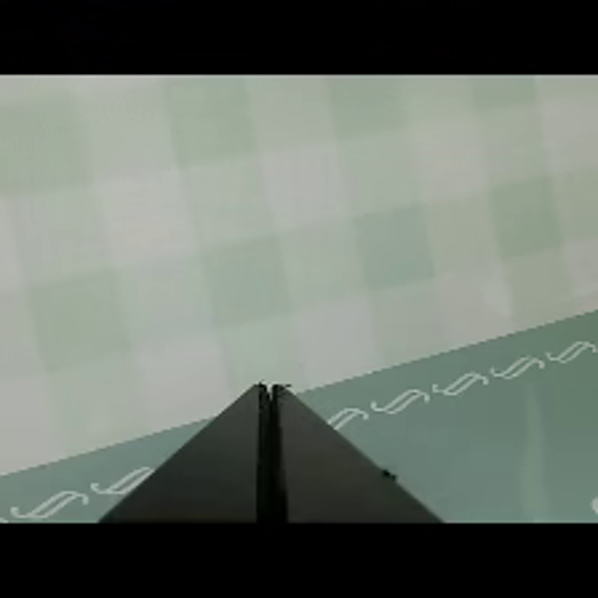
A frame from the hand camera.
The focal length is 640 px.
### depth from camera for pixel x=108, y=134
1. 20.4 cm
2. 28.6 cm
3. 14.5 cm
2

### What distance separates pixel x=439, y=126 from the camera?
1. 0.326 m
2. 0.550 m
1

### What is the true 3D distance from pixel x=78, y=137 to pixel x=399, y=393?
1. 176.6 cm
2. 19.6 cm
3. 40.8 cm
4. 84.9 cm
2

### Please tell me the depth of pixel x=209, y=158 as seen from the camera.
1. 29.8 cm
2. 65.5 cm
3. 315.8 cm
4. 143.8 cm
1

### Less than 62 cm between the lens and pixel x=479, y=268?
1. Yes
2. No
1

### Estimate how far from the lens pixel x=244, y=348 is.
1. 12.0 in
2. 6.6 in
1

